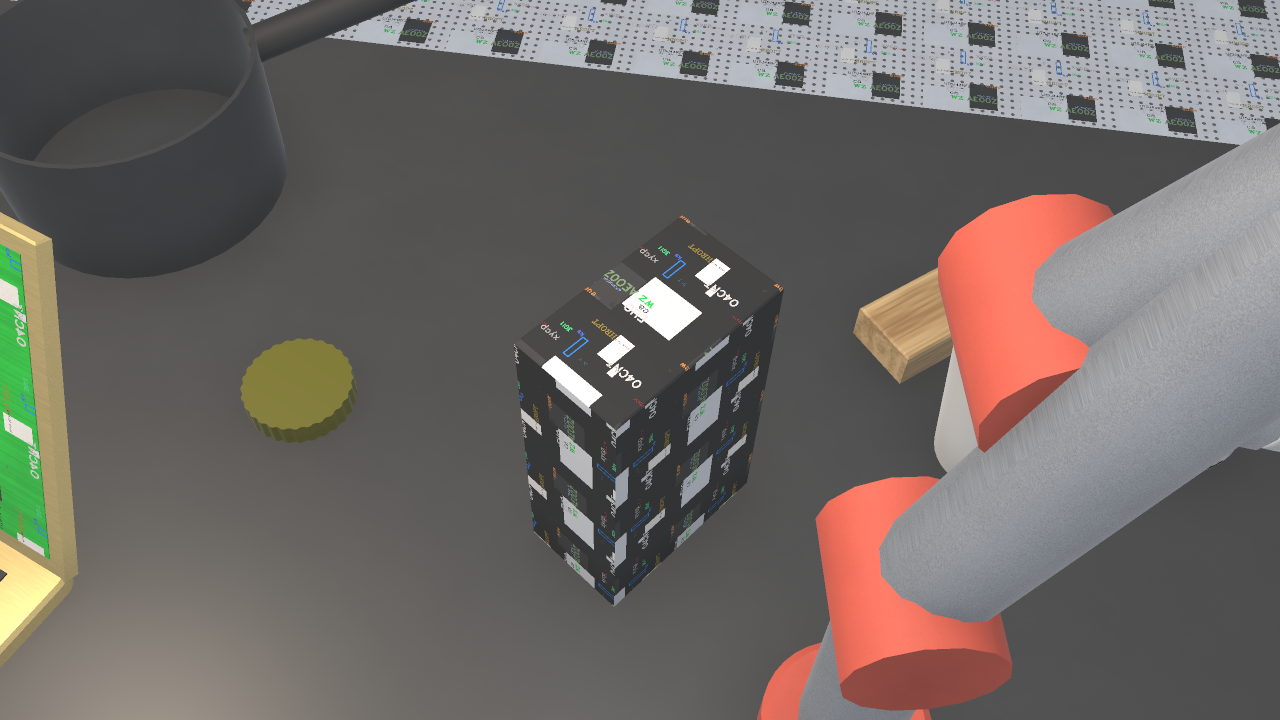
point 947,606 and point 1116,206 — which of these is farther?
point 1116,206

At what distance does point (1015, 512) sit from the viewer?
1.144 ft

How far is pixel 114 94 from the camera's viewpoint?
0.80 m

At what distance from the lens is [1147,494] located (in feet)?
1.06

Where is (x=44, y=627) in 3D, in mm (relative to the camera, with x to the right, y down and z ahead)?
(-293, 132, 588)

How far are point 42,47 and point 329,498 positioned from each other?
35.5 centimetres

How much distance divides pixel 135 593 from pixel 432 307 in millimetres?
225

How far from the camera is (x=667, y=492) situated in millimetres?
555

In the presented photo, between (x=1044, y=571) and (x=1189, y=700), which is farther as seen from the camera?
(x=1189, y=700)

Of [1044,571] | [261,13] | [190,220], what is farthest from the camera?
[261,13]

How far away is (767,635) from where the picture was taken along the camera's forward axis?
594 mm

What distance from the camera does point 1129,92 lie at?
222.7 centimetres

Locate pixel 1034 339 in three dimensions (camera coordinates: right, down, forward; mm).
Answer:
(111, -6, 338)

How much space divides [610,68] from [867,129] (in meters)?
1.50

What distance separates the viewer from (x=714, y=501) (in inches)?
24.40

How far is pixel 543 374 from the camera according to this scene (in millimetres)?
485

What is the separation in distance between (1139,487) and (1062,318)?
0.05 m

